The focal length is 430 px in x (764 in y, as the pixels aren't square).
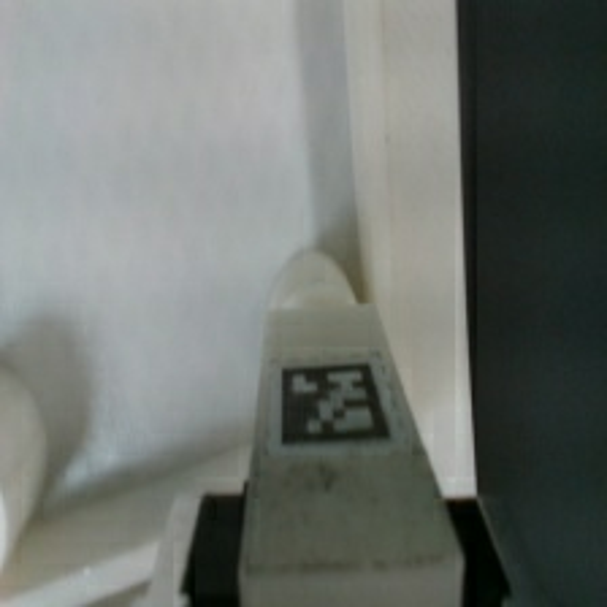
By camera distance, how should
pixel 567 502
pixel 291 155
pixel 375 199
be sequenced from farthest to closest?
pixel 567 502, pixel 291 155, pixel 375 199

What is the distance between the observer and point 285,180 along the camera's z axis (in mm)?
145

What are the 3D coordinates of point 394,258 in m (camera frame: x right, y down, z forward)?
(0.025, -0.007, 0.126)

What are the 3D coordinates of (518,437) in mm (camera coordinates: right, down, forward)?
(82, 30, 168)

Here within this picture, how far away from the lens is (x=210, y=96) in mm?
139

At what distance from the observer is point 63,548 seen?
0.471ft

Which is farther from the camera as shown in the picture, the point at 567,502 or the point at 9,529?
the point at 567,502

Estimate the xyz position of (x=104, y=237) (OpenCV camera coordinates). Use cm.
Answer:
(-6.8, -1.2, 14.3)

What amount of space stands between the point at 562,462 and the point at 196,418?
0.468 ft

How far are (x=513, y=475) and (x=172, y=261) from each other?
0.452 ft

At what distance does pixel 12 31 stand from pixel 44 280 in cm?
4.5

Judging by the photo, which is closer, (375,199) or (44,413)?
(375,199)

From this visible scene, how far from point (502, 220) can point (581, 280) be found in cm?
3.4

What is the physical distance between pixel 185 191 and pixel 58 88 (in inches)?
1.67

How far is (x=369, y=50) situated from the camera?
11.7cm

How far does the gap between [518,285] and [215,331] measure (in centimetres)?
11.1

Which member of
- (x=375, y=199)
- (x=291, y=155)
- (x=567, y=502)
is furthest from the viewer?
(x=567, y=502)

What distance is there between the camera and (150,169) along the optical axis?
0.141 meters

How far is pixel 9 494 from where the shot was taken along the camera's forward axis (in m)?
0.140

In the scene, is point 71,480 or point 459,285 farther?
point 71,480

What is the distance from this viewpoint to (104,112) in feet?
0.452

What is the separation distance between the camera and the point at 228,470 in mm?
155

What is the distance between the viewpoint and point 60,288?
0.474 ft
